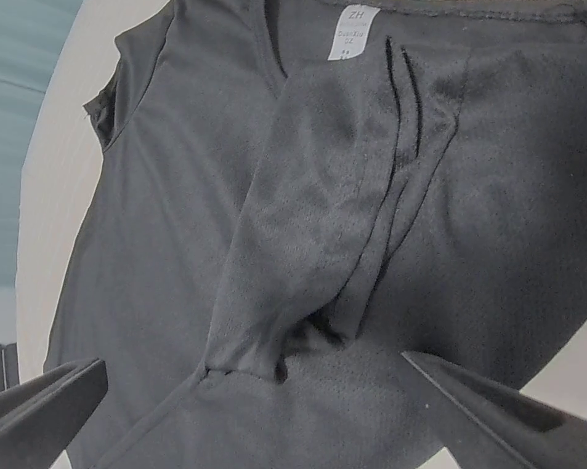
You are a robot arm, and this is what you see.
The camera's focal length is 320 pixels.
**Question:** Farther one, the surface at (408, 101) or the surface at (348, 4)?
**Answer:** surface at (348, 4)

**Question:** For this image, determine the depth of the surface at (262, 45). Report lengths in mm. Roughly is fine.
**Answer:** 164

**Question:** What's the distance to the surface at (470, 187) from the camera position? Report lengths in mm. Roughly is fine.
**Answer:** 94

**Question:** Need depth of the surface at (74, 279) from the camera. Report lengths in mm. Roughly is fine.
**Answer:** 336

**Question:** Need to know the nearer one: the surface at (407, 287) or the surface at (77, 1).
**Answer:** surface at (407, 287)

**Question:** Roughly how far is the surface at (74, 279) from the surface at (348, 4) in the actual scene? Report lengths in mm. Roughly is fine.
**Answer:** 399

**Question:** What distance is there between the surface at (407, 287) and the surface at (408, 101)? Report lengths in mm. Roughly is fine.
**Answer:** 66

